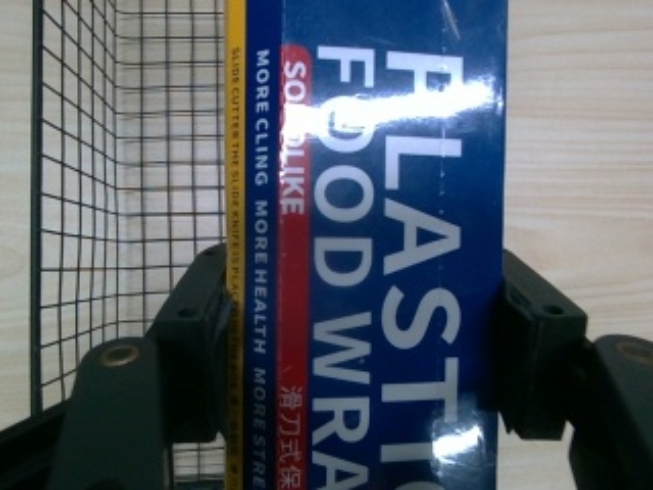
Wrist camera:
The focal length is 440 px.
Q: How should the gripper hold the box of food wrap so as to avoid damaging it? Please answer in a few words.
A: Gently, without crushing its sides.
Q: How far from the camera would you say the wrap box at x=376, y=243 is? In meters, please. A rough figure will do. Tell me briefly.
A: 0.08 meters.
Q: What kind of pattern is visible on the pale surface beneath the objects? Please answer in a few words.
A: A light wood grain.
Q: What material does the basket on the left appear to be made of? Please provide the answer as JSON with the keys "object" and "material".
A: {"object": "basket", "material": "metal wire"}
